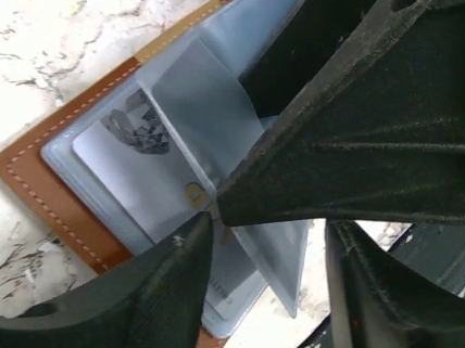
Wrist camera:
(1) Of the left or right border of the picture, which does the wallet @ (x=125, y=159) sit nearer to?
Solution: left
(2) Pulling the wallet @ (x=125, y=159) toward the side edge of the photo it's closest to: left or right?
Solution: left
